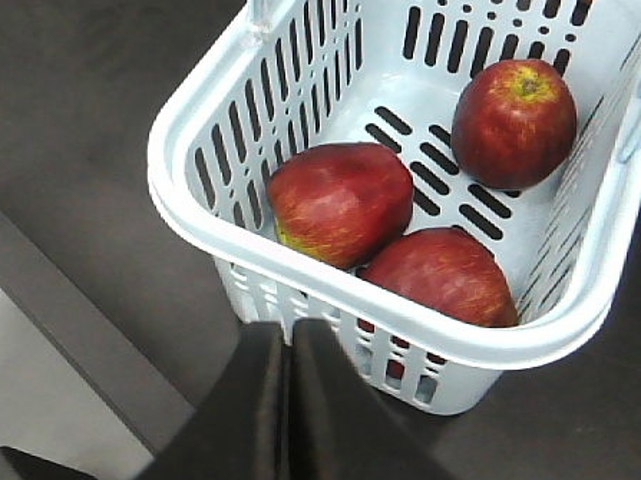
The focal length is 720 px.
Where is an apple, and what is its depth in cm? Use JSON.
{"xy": [516, 118], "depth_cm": 39.9}
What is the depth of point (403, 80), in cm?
51.3
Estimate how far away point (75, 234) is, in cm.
47.1
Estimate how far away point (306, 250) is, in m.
0.382
